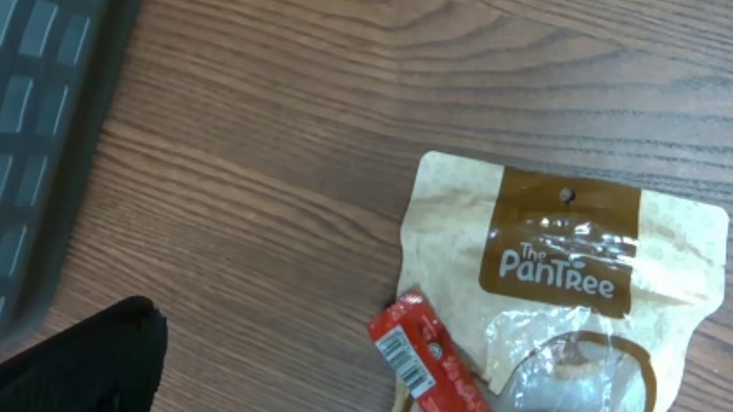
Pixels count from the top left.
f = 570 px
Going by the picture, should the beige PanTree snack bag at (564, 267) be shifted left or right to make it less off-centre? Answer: left
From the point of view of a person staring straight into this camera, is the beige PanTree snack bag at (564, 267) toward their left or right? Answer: left
